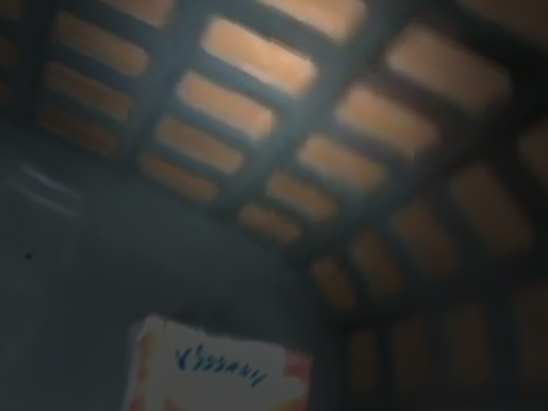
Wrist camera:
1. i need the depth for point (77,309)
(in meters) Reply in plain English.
From the lens, point (77,309) is about 0.226 m away.
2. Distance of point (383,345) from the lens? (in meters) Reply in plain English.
From where the picture was taken, point (383,345) is about 0.221 m away.
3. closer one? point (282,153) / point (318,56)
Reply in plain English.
Of point (282,153) and point (318,56), the lower depth value goes to point (318,56).
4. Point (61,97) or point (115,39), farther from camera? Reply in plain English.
Of point (61,97) and point (115,39), the camera is farther from point (61,97).
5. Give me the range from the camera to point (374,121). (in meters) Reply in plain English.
The z-distance from the camera to point (374,121) is 0.173 m.
